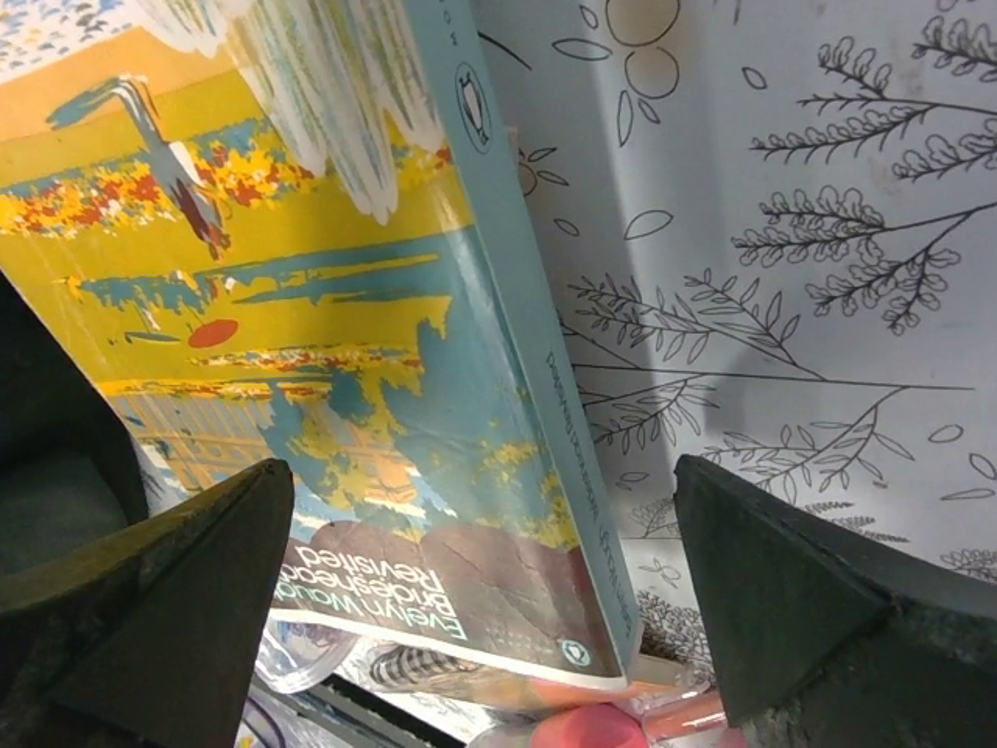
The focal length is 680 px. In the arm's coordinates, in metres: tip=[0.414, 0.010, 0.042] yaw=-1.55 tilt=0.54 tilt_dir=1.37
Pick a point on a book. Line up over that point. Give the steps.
Book: at (220, 164)
Where the gripper would land: (482, 464)
Gap right in the image ≈ -0.044 m
Gap up in the image ≈ 0.065 m
Image right, in the arm's axes = (cos(yaw), sin(yaw)) = (cos(-1.55), sin(-1.55)) = (0.021, -1.000)
Image up, in the arm's axes = (-sin(yaw), cos(yaw)) = (1.000, 0.021)
Move = gap right × image right + gap up × image up = -0.044 × (0.021, -1.000) + 0.065 × (1.000, 0.021) = (0.064, 0.045) m
Target = tip + move = (0.414, 0.010) + (0.064, 0.045) = (0.478, 0.055) m
Length of the move = √(0.064² + 0.045²) = 0.078 m
Lined up before the move (within 0.02 m)? 0.078 ≥ 0.02, so no
